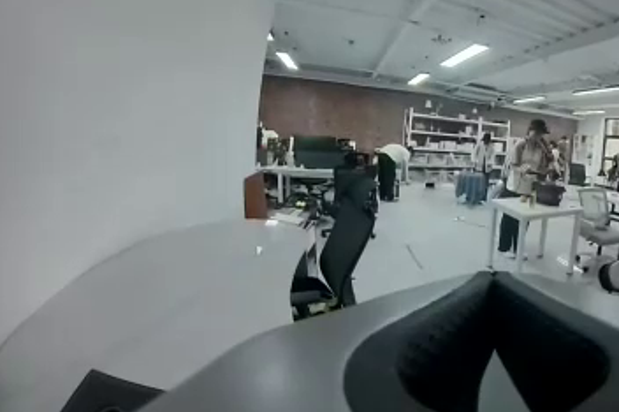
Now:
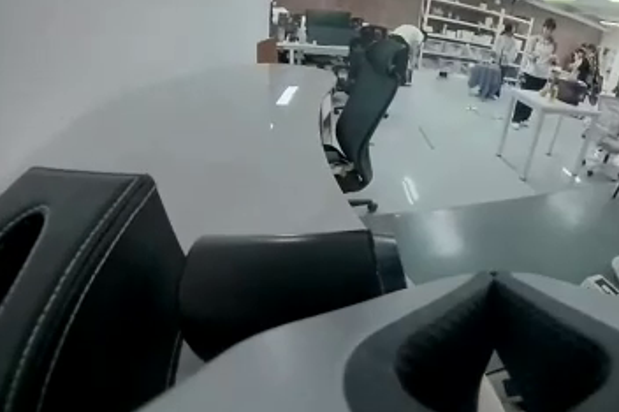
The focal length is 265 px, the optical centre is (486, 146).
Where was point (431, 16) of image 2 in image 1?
[414, 131]
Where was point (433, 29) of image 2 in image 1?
[417, 142]
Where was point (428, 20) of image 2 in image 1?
[411, 135]
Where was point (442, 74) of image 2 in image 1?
[429, 186]
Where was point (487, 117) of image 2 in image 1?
[475, 225]
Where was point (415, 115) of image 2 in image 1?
[403, 232]
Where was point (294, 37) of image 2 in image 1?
[282, 161]
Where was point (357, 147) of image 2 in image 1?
[340, 279]
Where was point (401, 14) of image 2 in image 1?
[387, 131]
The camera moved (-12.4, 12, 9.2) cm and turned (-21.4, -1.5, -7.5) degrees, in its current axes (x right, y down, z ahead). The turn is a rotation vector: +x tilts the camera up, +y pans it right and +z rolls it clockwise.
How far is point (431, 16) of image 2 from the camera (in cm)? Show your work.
Match in image 1: (414, 131)
Lens distortion: too large to triangulate
Depth by eye ≈ 490.1 cm
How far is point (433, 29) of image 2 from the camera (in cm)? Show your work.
Match in image 1: (417, 142)
Lens distortion: too large to triangulate
Depth by eye ≈ 502.9 cm
